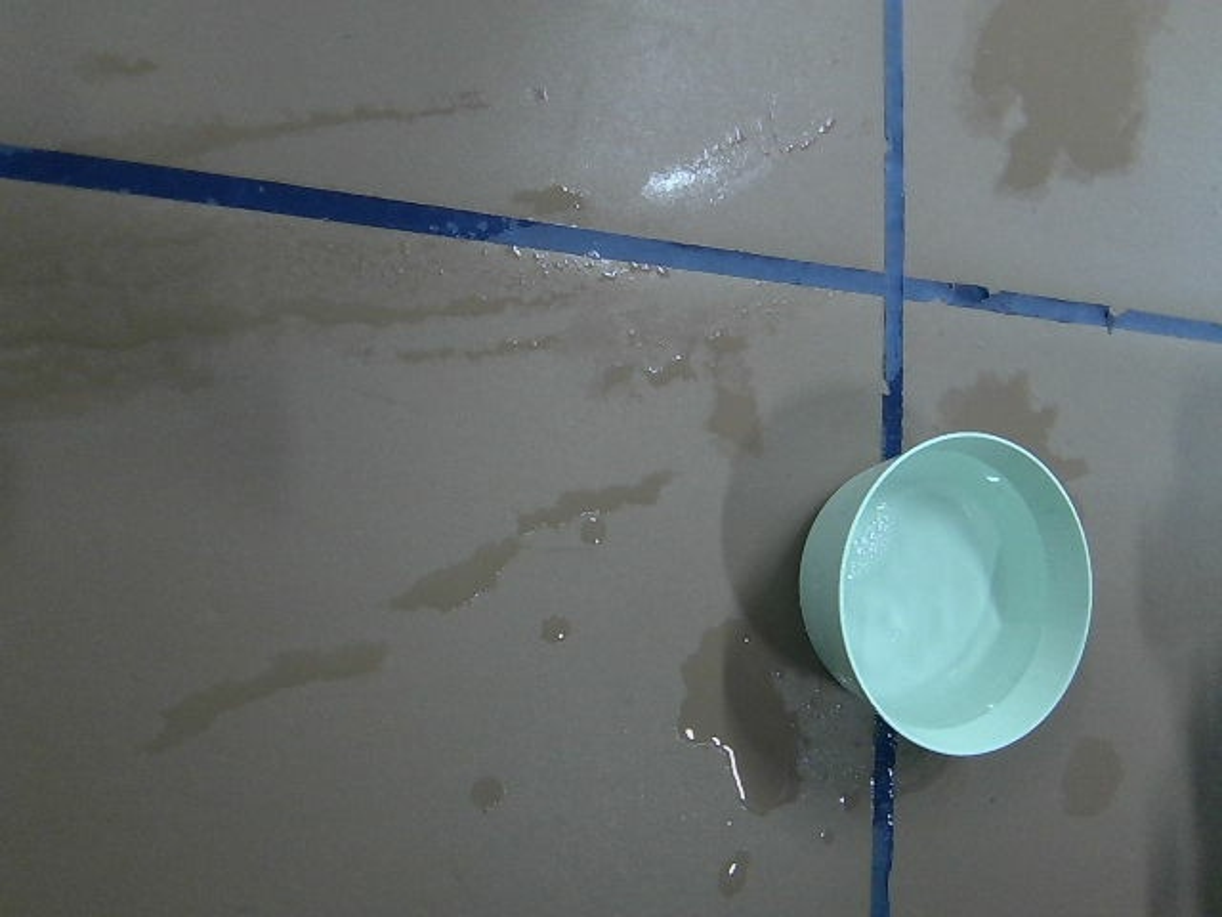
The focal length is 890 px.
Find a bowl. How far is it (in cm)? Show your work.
Pixel: (944, 587)
Edges: (823, 664), (1082, 534)
Apparent size = sqrt((1082 - 823)^2 + (664 - 534)^2) = 290 px
True size: about 11.9 cm
Depth = focal length * true size / apparent size = 890 * 11.9 / 290 = 36.5 cm
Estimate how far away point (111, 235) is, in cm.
27.1
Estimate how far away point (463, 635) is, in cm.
30.5
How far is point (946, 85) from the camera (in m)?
0.389
